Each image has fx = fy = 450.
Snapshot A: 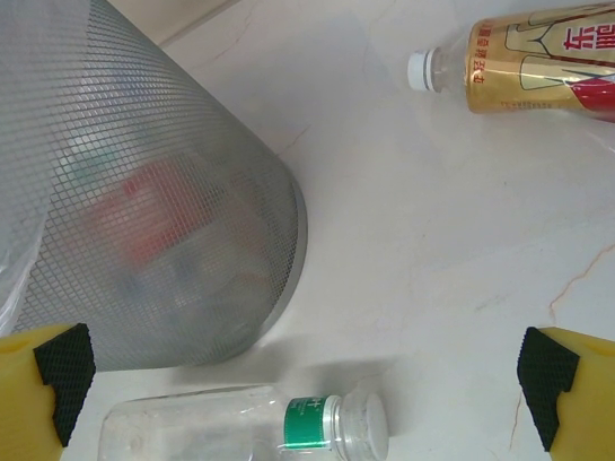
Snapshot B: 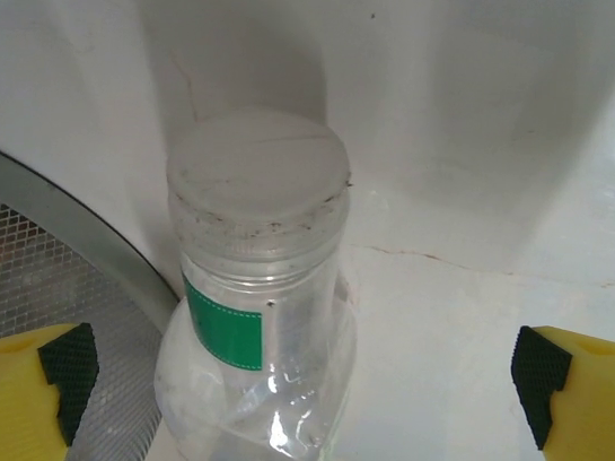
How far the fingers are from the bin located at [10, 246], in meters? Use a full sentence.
The distance separating the bin located at [10, 246] from the fingertips is 0.133 meters.

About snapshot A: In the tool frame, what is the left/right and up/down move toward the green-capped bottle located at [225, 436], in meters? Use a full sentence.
You point straight at the green-capped bottle located at [225, 436] after moving 0.054 meters left and 0.210 meters down.

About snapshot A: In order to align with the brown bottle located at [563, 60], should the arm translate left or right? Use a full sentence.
For alignment with the brown bottle located at [563, 60], the direction of travel is right.

